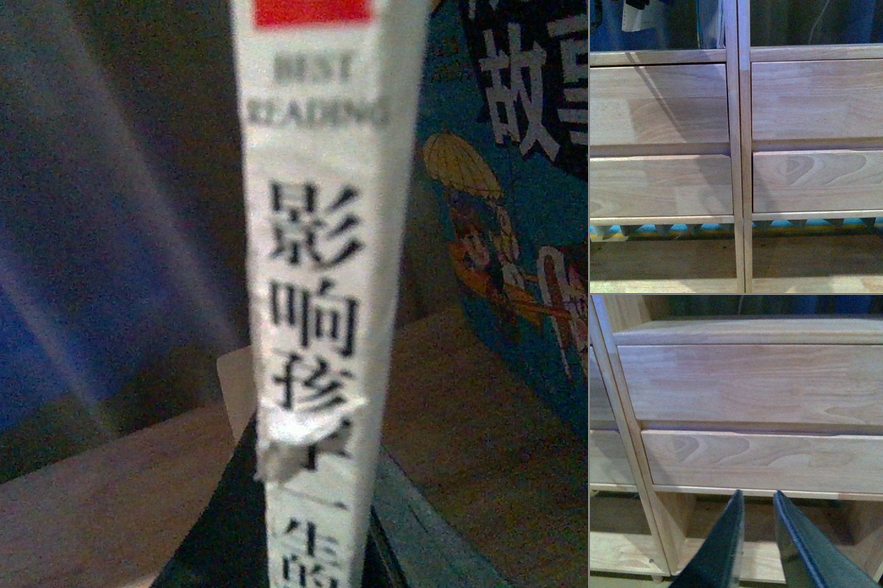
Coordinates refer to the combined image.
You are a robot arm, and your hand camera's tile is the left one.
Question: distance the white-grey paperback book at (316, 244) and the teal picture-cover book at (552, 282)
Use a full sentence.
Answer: The Euclidean distance from the white-grey paperback book at (316, 244) to the teal picture-cover book at (552, 282) measures 0.152 metres.

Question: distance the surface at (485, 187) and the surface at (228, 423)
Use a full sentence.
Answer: The Euclidean distance from the surface at (485, 187) to the surface at (228, 423) measures 0.216 metres.

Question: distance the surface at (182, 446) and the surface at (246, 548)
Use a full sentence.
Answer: The Euclidean distance from the surface at (182, 446) to the surface at (246, 548) measures 0.272 metres.

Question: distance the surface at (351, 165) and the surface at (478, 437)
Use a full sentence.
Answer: The Euclidean distance from the surface at (351, 165) to the surface at (478, 437) measures 0.217 metres.

